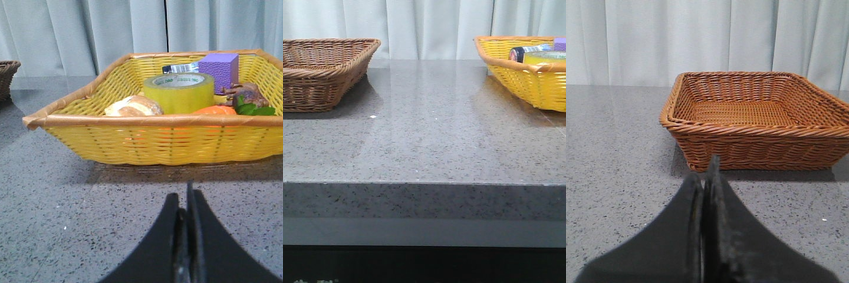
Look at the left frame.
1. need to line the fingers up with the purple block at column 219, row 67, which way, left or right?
Going by the photo, right.
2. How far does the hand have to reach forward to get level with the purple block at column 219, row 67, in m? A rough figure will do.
About 0.42 m along the axis.
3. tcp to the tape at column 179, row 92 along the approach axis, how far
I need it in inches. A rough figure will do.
12 in forward.
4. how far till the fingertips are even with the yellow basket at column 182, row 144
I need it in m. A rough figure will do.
Roughly 0.16 m ahead of the tips.
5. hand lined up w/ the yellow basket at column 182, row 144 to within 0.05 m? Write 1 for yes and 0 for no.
1
